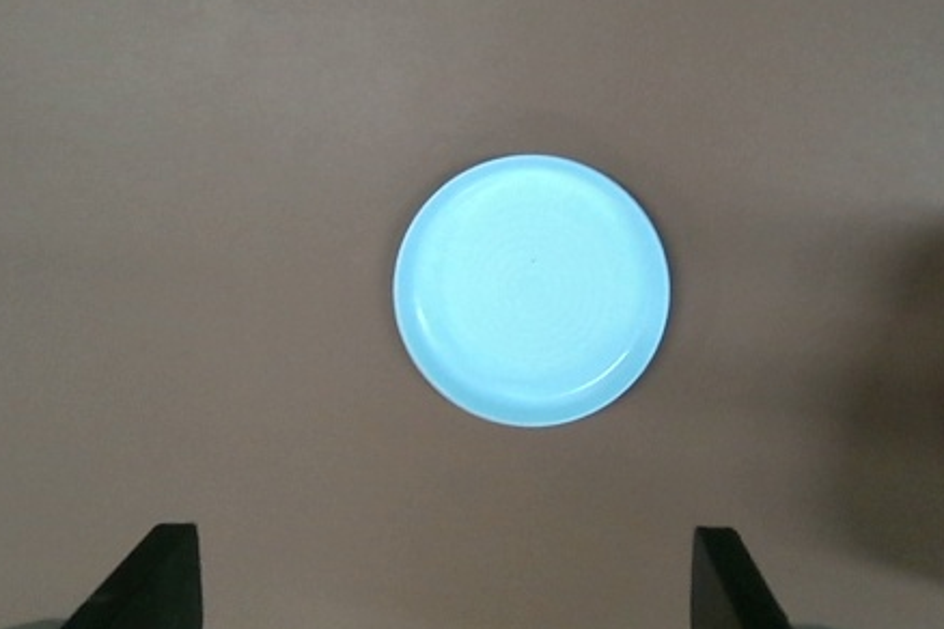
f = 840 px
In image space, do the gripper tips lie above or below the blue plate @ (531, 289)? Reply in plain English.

The gripper tips appear below the blue plate @ (531, 289) in the image.

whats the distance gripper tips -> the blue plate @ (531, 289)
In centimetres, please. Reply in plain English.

Distance from the claw tips to the blue plate @ (531, 289) is estimated at 41.9 centimetres.

